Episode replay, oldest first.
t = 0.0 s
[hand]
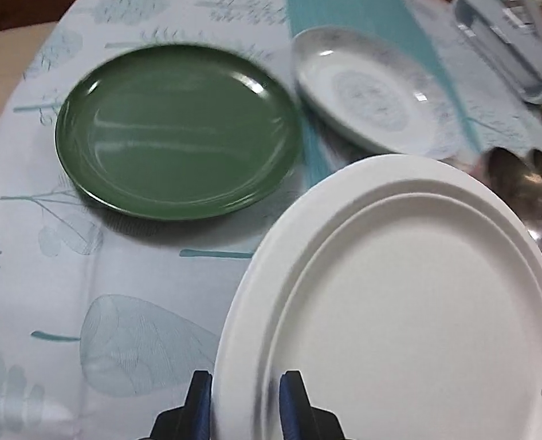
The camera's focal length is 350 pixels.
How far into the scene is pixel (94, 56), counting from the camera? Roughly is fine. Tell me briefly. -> The distance from the camera to pixel (94, 56) is 0.28m.
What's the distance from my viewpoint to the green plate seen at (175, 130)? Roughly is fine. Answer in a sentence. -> The z-distance from the camera to the green plate seen at (175, 130) is 0.24m.
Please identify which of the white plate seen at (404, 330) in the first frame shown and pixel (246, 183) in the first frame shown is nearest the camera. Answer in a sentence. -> Comparing the white plate seen at (404, 330) in the first frame shown with pixel (246, 183) in the first frame shown, the nearer to the camera is the white plate seen at (404, 330) in the first frame shown.
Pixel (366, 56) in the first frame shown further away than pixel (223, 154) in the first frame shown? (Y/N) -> Y
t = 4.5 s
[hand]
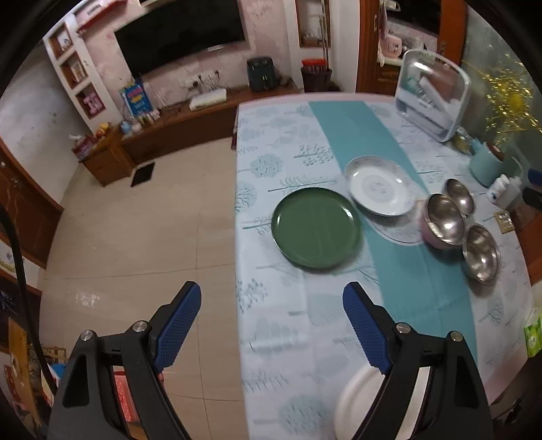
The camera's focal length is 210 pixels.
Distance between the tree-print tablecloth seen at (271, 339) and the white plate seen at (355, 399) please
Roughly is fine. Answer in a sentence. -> The white plate seen at (355, 399) lies at a distance from the tree-print tablecloth seen at (271, 339) of about 0.20m.
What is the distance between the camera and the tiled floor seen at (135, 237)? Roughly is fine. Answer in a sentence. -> The depth at the tiled floor seen at (135, 237) is 1.38m.
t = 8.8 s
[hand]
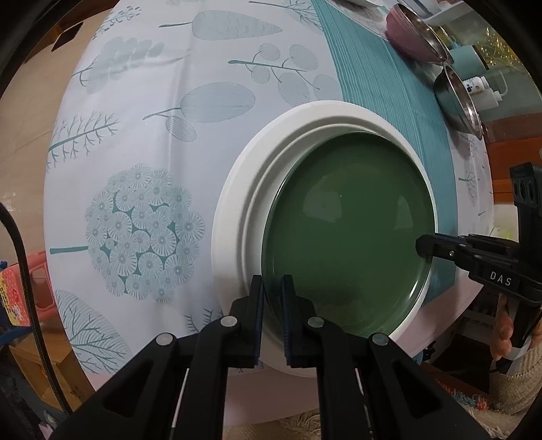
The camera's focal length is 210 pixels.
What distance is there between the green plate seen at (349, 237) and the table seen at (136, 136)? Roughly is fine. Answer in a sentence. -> The vector from the green plate seen at (349, 237) to the table seen at (136, 136) has a length of 0.16m.
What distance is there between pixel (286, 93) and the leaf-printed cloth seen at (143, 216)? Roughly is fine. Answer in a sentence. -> The distance of pixel (286, 93) from the leaf-printed cloth seen at (143, 216) is about 0.14m.
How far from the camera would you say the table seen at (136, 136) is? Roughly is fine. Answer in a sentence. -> From where the picture was taken, the table seen at (136, 136) is about 0.11m away.
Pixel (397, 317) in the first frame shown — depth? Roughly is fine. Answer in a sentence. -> Pixel (397, 317) in the first frame shown has a depth from the camera of 0.14m.
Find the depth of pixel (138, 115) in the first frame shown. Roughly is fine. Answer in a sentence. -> Measured from the camera, pixel (138, 115) in the first frame shown is 0.24m away.
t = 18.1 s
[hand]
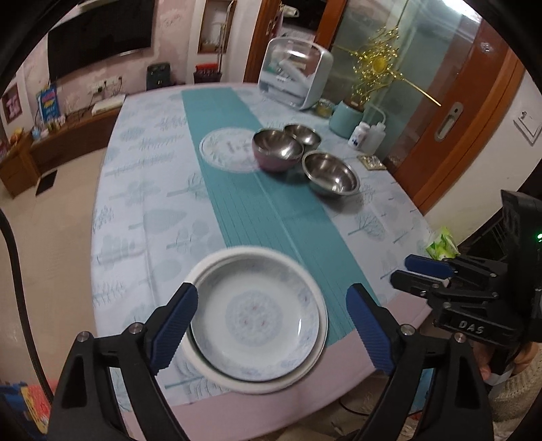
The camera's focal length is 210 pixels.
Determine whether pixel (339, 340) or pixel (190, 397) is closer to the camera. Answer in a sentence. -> Of pixel (339, 340) and pixel (190, 397), nearest the camera position is pixel (190, 397).
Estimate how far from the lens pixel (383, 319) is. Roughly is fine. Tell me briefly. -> Pixel (383, 319) appears at a camera distance of 0.08m.
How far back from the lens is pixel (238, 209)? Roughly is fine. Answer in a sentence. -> From the look of it, pixel (238, 209) is 0.40m from the camera.
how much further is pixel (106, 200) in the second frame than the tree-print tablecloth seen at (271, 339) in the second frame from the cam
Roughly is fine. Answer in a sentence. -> Pixel (106, 200) in the second frame is farther from the camera than the tree-print tablecloth seen at (271, 339) in the second frame by 1.33m.
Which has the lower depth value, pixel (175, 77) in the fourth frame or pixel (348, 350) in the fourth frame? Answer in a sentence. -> Pixel (175, 77) in the fourth frame and pixel (348, 350) in the fourth frame differ in depth, and the closer of them is pixel (348, 350) in the fourth frame.
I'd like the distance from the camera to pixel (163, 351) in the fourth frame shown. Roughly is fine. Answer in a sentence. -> From the look of it, pixel (163, 351) in the fourth frame shown is 0.07m from the camera.
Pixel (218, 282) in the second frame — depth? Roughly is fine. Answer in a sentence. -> The depth at pixel (218, 282) in the second frame is 1.14m.
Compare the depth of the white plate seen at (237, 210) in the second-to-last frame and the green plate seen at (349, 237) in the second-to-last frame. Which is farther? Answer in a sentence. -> Of the white plate seen at (237, 210) in the second-to-last frame and the green plate seen at (349, 237) in the second-to-last frame, the camera is farther from the green plate.
